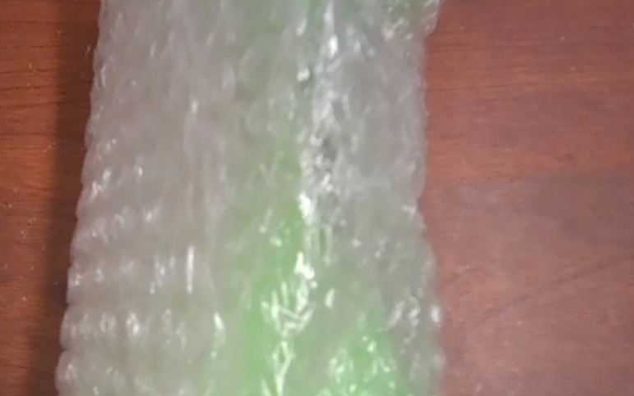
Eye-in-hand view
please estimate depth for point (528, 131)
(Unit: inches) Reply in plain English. Estimated at 7.9 inches.
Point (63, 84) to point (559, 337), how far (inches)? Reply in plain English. About 7.2 inches apart.
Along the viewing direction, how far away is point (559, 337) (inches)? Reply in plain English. It's 7.2 inches away.
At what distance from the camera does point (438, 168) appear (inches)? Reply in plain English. Roughly 7.6 inches.
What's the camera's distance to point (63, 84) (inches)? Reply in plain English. 7.5 inches.
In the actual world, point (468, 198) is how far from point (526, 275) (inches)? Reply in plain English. ~1.2 inches
